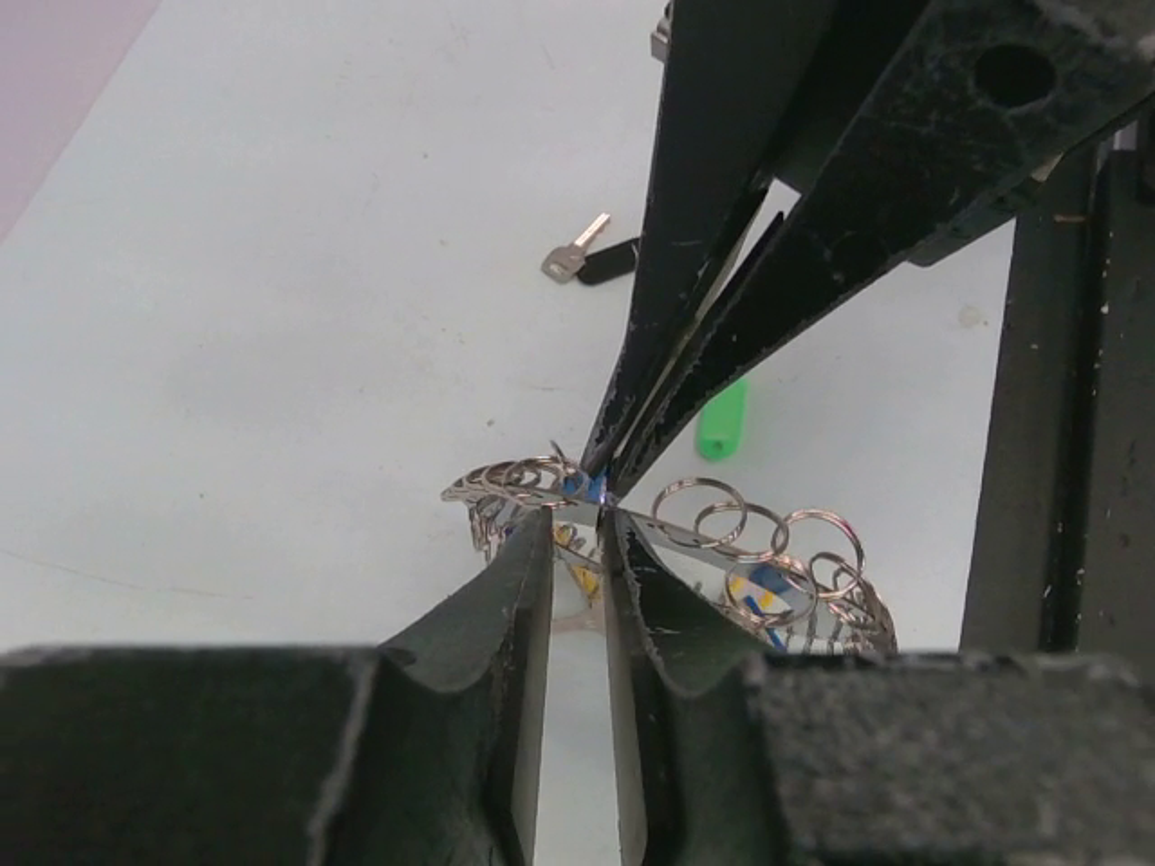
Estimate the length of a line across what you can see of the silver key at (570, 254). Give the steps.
True size ≈ 5.2 cm
Edges: (549, 276), (609, 216)
Size in the image = sqrt((609 - 549)^2 + (276 - 216)^2) = 85 px
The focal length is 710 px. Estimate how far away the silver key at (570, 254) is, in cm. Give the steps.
Depth = focal length * true size / size in the image = 710 * 5.2 / 85 = 43.4 cm
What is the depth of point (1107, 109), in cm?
7.4
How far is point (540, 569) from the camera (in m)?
0.110
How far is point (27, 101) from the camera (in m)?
0.537
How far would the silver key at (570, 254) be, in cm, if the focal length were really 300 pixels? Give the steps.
Depth = focal length * true size / size in the image = 300 * 5.2 / 85 = 18.4 cm
